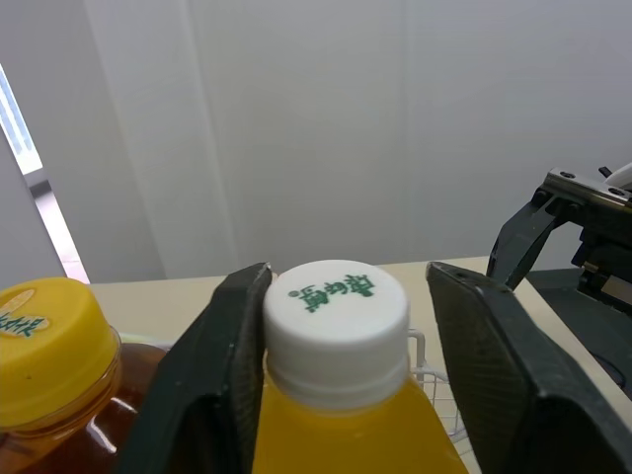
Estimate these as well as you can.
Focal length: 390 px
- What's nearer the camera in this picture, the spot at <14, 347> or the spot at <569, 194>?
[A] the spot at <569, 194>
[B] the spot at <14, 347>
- B
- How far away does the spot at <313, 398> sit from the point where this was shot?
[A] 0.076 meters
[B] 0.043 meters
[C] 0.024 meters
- A
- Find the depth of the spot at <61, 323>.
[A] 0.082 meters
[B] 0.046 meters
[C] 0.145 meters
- A
